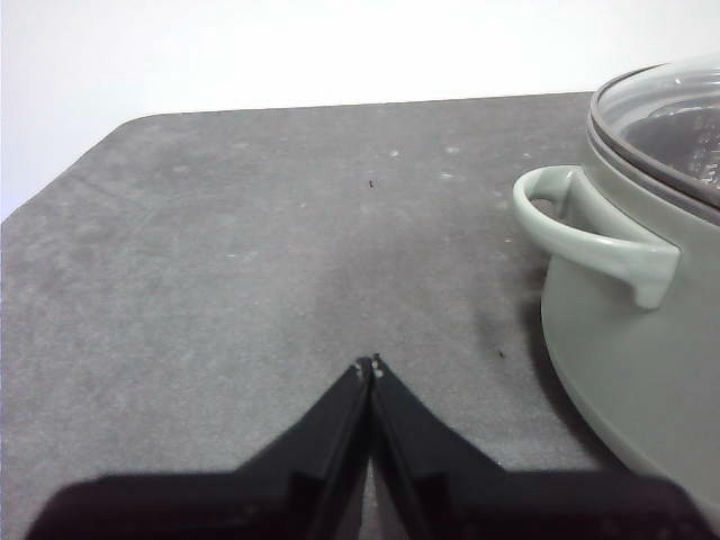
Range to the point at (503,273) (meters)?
0.369 m.
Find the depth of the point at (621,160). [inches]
7.6 in.
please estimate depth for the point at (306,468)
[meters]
0.079 m.
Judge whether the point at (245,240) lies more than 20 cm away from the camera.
Yes.
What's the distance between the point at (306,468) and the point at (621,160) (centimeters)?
17.0 cm.
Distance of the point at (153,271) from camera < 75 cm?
Yes.
